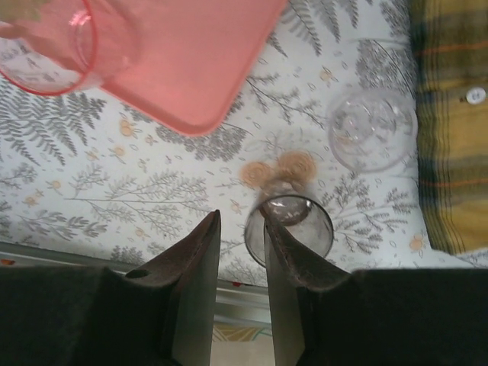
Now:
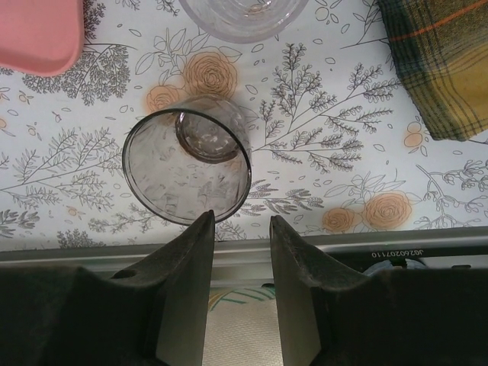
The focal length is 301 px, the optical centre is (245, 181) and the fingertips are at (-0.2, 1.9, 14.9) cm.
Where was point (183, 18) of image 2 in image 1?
[294, 127]
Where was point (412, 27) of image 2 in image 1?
[437, 181]
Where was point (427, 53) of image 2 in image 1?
[442, 198]
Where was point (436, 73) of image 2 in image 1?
[444, 210]
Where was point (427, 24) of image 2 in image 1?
[446, 182]
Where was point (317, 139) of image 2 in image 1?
[353, 228]
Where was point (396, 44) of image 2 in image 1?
[424, 186]
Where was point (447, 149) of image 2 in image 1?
[436, 256]
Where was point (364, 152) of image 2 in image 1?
[381, 245]
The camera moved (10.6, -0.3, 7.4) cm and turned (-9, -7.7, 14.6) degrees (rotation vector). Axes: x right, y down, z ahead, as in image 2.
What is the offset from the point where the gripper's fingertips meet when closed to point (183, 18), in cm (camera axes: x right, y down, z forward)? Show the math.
In image 1: (294, 127)
Lens distortion: small
Corrected for the turn = (294, 127) rotated by (9, 7.7, -14.6) degrees = (317, 57)
Disparity in x = 317 - 183 = 134 px
Pixels from centre = 317 - 245 = 72 px
Depth = (focal length × move right - pixels from centre × move ahead) / disparity = (301 × 10.6 - 72 × 7.4) / 134 = (3190.6 - 532.8) / 134 = 2657.8 / 134 = 19.8 cm
Right of the camera ≈ -4.2 cm
Down from the camera ≈ -10.8 cm
Offset = (right, down, depth) - fingertips = (-4.2, -10.8, 19.8) - (-0.2, 1.9, 14.9) = (-4.0, -12.7, 4.9) cm
Between the fingers? no
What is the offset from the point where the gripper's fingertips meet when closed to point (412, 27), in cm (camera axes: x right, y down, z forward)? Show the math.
In image 1: (437, 181)
Lens distortion: small
Corrected for the turn = (437, 181) rotated by (9, 7.7, -14.6) degrees = (492, 70)
Disparity in x = 492 - 412 = 80 px
Pixels from centre = 492 - 245 = 247 px
Depth = (focal length × move right - pixels from centre × move ahead) / disparity = (301 × 10.6 - 247 × 7.4) / 80 = (3190.6 - 1827.8) / 80 = 1362.8 / 80 = 17.0 cm
Right of the camera ≈ 9.6 cm
Down from the camera ≈ -8.9 cm
Offset = (right, down, depth) - fingertips = (9.6, -8.9, 17.0) - (-0.2, 1.9, 14.9) = (9.8, -10.8, 2.1) cm
Between the fingers? no
